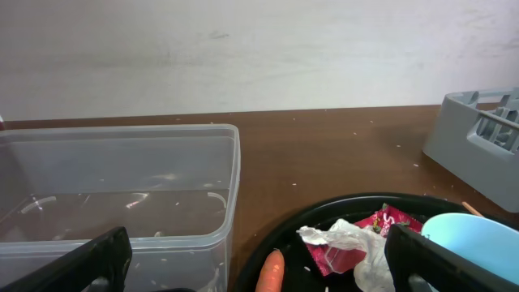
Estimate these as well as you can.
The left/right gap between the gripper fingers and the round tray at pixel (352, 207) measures one hundred fifteen millimetres to the right.
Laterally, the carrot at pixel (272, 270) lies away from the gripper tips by twelve millimetres to the right.
